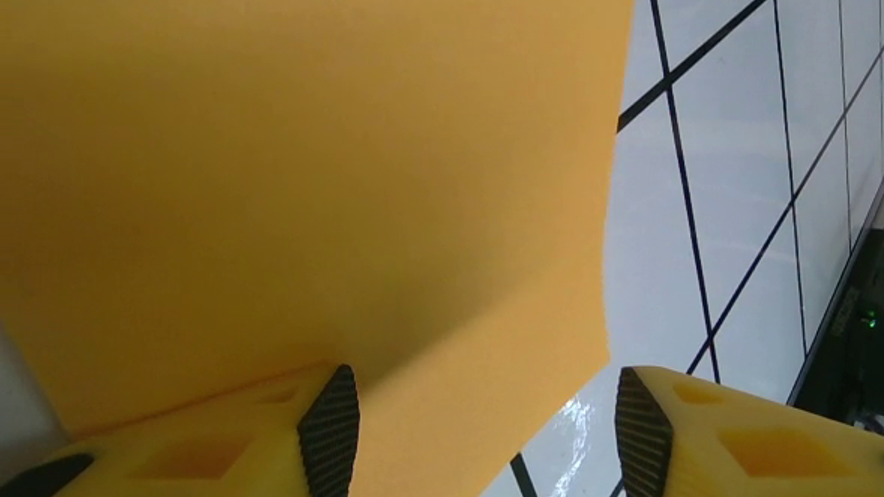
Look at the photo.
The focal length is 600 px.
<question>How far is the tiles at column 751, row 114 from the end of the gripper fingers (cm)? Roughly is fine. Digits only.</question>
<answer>18</answer>
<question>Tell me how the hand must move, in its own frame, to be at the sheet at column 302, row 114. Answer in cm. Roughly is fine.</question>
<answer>left 3; up 4; forward 1</answer>
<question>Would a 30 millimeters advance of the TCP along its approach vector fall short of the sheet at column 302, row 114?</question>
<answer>no</answer>
